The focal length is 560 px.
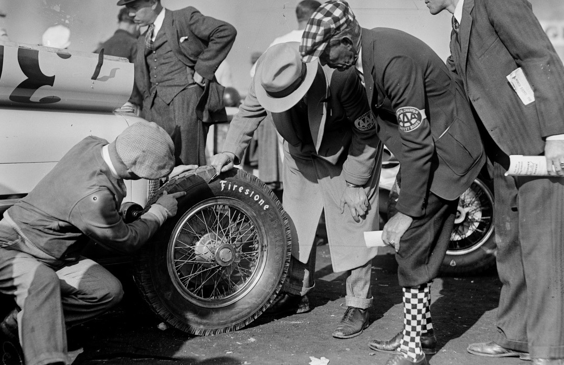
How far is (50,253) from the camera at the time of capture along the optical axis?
2.69 meters

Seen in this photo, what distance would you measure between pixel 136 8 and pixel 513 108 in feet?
10.7

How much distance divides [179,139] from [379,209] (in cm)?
199

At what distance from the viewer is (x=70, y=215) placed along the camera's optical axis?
2.62 m

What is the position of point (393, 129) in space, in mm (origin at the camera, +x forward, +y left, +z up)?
(2843, -566, 269)

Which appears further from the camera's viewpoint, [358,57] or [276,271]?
[276,271]

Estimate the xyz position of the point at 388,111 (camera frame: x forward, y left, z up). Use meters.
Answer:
(2.80, -0.53, 0.36)

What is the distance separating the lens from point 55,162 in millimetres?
3139

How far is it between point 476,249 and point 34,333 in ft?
11.7

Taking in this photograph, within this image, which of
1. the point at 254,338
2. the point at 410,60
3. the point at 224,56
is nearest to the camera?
the point at 410,60

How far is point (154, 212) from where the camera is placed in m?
2.93

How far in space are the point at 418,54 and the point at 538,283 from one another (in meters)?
1.25

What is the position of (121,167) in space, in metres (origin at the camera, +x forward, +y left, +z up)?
(2.71, 0.78, 0.07)

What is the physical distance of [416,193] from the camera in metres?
2.65

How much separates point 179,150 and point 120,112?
1.18 meters

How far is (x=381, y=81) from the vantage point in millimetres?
2631

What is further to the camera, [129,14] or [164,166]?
[129,14]

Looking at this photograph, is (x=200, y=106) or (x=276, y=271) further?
(x=200, y=106)

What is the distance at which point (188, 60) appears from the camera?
15.3 ft

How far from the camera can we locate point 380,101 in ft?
9.04

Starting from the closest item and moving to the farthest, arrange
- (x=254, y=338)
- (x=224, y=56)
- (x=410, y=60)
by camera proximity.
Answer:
(x=410, y=60), (x=254, y=338), (x=224, y=56)

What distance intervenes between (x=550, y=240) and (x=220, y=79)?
513cm

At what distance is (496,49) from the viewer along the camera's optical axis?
274 cm
